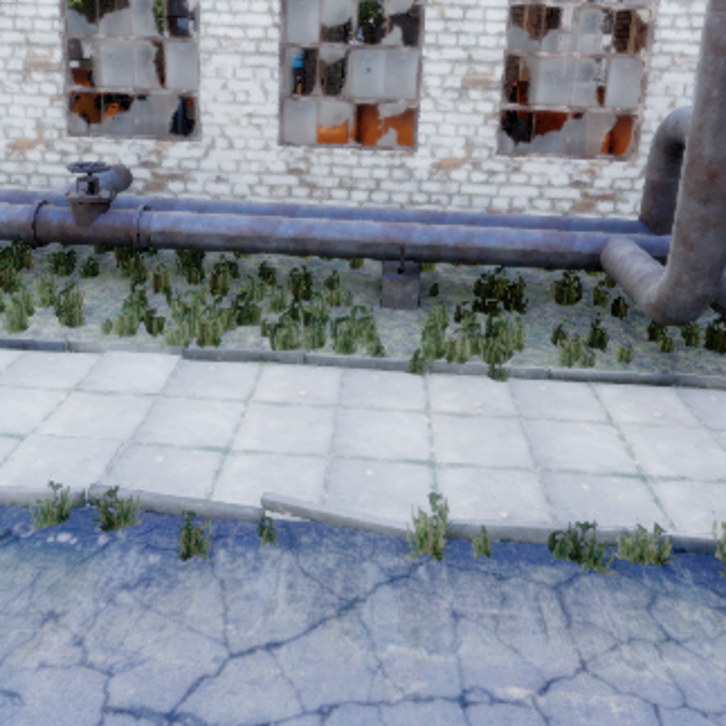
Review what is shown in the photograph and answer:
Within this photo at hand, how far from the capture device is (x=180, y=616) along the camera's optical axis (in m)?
5.39

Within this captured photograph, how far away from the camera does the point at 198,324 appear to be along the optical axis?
9.25 metres

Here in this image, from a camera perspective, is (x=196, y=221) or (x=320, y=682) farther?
(x=196, y=221)

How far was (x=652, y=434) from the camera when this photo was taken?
7.90 meters

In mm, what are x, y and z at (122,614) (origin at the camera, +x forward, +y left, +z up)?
(5385, 1672, -1678)

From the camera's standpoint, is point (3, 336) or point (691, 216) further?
point (3, 336)

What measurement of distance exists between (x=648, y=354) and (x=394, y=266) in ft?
12.8

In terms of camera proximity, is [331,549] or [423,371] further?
[423,371]

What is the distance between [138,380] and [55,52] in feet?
30.0

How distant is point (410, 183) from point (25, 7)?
28.2 feet

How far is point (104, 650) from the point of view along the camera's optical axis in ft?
16.8

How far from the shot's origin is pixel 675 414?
8384 millimetres

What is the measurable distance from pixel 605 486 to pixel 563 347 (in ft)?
10.5

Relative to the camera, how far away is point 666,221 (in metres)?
11.3

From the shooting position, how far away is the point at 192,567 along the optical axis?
5.83 meters

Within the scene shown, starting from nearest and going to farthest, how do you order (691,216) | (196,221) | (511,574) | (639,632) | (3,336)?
(639,632)
(511,574)
(691,216)
(3,336)
(196,221)

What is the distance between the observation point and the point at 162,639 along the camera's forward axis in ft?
17.1

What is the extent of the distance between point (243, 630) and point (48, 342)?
5298mm

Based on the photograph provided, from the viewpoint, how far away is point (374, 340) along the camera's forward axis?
9677 millimetres

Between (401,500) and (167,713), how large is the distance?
264 cm

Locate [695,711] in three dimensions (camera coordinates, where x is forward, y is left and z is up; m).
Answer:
(4.93, -2.03, -2.06)

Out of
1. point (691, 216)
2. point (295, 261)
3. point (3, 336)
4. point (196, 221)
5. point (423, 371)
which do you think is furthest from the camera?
point (295, 261)

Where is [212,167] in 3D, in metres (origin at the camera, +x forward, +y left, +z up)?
(14.59, 3.18, 4.15)
